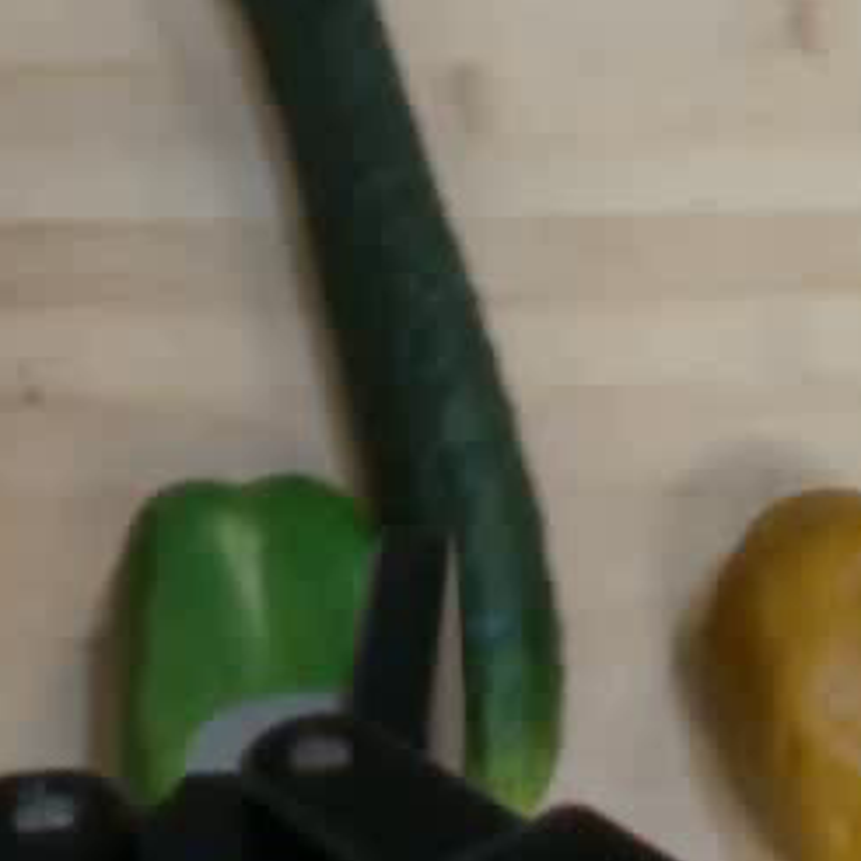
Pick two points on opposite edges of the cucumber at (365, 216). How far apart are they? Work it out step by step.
True size ≈ 3.4 cm
Edges: (308, 233), (439, 196)
Size in pixels = sqrt((439 - 308)^2 + (233 - 196)^2) = 136 px
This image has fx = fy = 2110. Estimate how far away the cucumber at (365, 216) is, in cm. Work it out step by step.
Depth = focal length * true size / size in pixels = 2110 * 3.4 / 136 = 52.8 cm
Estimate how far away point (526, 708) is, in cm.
46.4
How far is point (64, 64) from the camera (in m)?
0.57
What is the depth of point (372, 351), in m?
0.50
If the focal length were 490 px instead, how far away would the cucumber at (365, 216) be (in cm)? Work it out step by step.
Depth = focal length * true size / size in pixels = 490 * 3.4 / 136 = 12.2 cm
